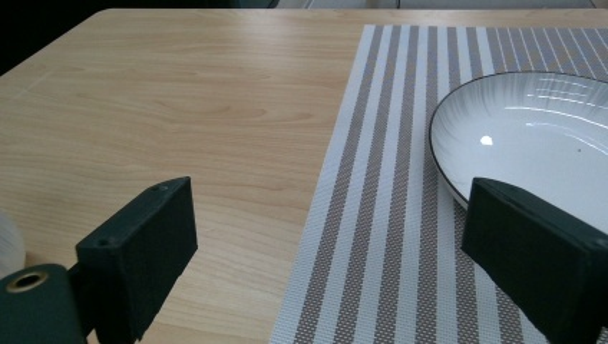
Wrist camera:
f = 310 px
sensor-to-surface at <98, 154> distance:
320 mm
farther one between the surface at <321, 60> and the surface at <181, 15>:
The surface at <181, 15>
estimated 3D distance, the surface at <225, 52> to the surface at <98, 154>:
209 mm
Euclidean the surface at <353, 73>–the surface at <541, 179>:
211 mm
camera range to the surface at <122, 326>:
64 mm
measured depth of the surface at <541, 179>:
233 mm
